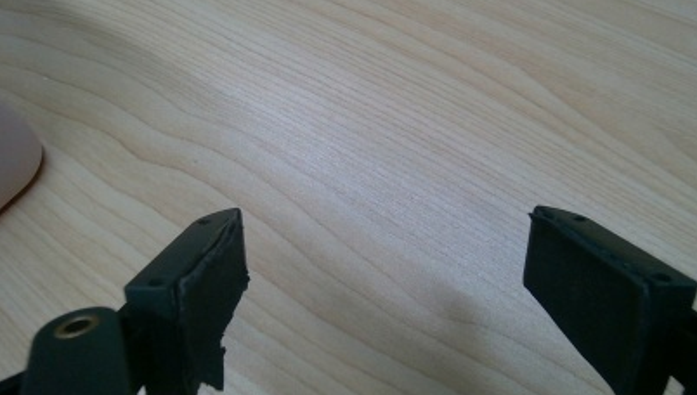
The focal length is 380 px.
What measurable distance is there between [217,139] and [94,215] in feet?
0.18

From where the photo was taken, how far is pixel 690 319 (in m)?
0.06

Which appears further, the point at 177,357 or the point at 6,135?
the point at 6,135

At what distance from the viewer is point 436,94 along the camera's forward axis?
161 mm

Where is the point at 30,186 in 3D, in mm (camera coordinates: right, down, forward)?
(-127, -4, 152)

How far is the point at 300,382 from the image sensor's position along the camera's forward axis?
0.12 m

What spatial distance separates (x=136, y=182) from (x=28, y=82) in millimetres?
84

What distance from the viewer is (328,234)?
0.449 ft

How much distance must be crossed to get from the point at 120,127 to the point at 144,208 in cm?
4.3

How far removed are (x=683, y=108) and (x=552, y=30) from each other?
2.49 inches

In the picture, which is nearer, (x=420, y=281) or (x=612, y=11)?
(x=420, y=281)

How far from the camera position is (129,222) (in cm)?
14.3

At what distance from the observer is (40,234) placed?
0.14 metres

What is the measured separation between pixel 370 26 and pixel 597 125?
4.28 inches

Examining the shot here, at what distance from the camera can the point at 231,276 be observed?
3.36 inches

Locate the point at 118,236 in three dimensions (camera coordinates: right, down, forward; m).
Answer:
(-0.085, 0.015, 0.140)

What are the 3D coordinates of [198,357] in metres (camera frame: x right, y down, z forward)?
(-0.027, 0.029, 0.068)

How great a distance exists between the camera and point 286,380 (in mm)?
117

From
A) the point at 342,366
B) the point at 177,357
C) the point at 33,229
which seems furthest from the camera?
the point at 33,229

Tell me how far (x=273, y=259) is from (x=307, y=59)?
94 mm

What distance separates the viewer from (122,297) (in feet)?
0.43

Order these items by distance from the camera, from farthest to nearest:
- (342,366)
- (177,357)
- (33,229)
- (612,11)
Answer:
(612,11)
(33,229)
(342,366)
(177,357)

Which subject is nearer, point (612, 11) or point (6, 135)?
point (6, 135)
